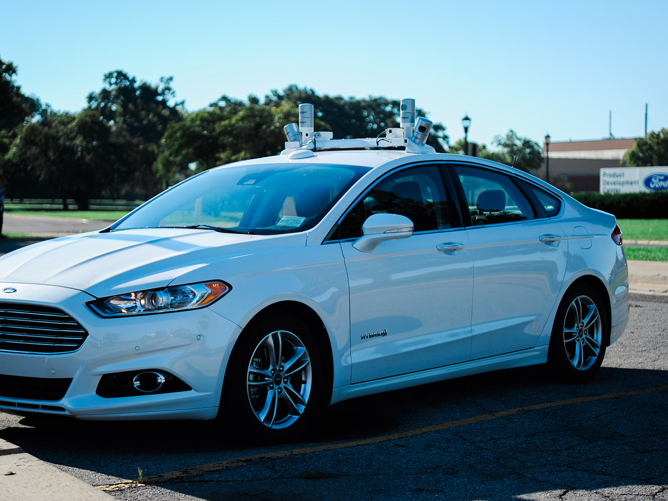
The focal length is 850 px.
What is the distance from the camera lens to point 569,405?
575 centimetres

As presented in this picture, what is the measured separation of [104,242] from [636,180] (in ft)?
163

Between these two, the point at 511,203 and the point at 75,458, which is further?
the point at 511,203

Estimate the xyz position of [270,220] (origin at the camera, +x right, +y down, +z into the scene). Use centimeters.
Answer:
(-39, -18, 520)

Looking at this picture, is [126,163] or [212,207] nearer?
[212,207]

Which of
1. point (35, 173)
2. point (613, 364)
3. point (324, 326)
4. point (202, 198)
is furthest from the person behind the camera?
point (35, 173)

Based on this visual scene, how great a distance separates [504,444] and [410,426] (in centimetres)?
65

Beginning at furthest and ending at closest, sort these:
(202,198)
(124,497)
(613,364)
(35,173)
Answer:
(35,173) → (613,364) → (202,198) → (124,497)

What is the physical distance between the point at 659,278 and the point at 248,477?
11.0m

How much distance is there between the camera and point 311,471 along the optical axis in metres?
4.20

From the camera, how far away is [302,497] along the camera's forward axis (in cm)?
383

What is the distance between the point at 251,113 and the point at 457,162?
173 feet

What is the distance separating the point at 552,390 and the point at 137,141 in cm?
6990

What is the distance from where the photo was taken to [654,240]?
961 inches

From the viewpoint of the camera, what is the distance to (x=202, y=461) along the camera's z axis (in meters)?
4.42

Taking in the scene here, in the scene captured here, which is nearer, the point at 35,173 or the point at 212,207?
the point at 212,207

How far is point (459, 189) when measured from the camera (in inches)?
233

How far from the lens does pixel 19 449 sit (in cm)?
387

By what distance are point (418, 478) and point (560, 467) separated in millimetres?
762

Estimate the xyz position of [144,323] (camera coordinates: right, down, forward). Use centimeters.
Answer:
(-94, 36, 425)

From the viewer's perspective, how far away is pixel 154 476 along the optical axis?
415cm

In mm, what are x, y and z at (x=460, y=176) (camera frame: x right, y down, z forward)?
(895, -522, 6017)

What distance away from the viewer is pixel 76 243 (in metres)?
5.06
